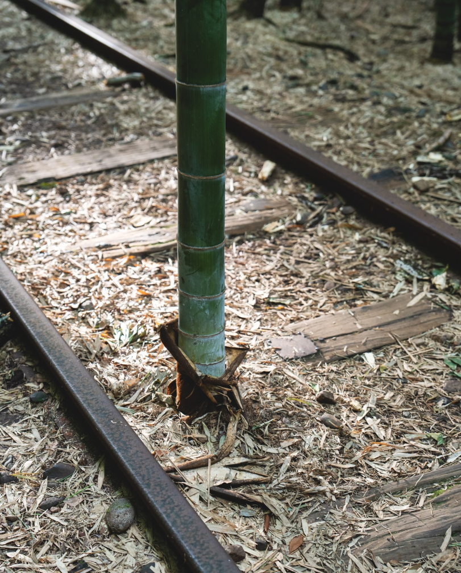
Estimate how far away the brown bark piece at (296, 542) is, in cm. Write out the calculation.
Edge pixels: (303, 535), (288, 551)
True size ~ 6.9 cm
Apparent size = sqrt((303 - 288)**2 + (551 - 535)**2) = 22 px
Focal length ~ 580 px
Depth = focal length * true size / apparent size = 580 * 6.9 / 22 = 181.9 cm
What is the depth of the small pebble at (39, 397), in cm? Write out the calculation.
Edge pixels: (29, 399), (48, 394)
True size ~ 7.8 cm
Apparent size = sqrt((48 - 29)**2 + (399 - 394)**2) = 20 px
Depth = focal length * true size / apparent size = 580 * 7.8 / 20 = 226.2 cm
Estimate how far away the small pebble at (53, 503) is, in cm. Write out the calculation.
Edge pixels: (38, 508), (64, 496)
True size ~ 9.3 cm
Apparent size = sqrt((64 - 38)**2 + (508 - 496)**2) = 29 px
Depth = focal length * true size / apparent size = 580 * 9.3 / 29 = 186.0 cm
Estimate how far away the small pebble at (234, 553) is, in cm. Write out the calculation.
Edge pixels: (230, 544), (242, 560)
True size ~ 6.2 cm
Apparent size = sqrt((242 - 230)**2 + (560 - 544)**2) = 20 px
Depth = focal length * true size / apparent size = 580 * 6.2 / 20 = 179.8 cm
